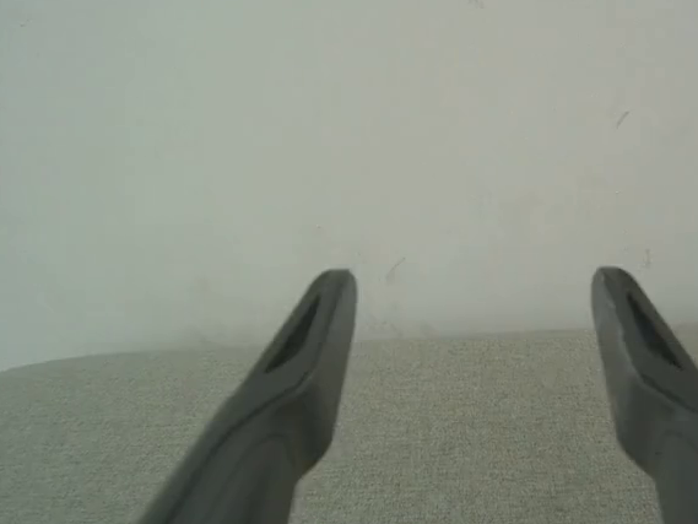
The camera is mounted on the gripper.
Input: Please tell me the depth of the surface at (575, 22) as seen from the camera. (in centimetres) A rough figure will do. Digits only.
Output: 41
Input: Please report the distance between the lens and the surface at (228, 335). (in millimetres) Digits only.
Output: 624
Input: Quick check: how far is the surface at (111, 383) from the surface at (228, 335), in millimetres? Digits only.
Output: 167
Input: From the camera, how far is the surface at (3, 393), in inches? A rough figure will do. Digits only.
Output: 19
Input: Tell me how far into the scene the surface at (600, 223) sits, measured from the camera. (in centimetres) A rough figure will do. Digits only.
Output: 49
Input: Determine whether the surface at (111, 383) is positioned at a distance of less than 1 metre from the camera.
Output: yes
